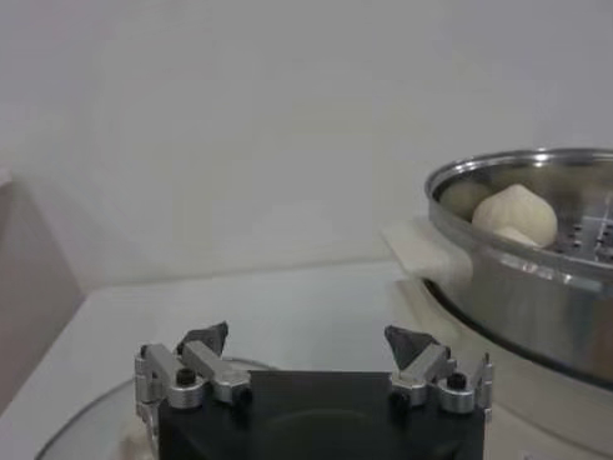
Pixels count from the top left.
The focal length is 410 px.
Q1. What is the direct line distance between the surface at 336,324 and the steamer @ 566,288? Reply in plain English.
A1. roughly 0.339 metres

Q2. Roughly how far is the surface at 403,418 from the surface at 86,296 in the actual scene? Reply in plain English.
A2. Somewhere around 0.676 metres.

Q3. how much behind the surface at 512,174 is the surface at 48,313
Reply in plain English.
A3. 0.265 metres more distance.

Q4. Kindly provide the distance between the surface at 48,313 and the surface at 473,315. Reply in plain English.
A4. About 0.690 metres, straight-line.

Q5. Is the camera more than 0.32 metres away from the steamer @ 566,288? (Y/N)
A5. N.

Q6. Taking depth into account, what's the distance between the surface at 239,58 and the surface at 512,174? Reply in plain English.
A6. Looks like 0.371 metres.

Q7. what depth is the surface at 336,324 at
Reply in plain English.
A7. Somewhere near 0.536 metres.

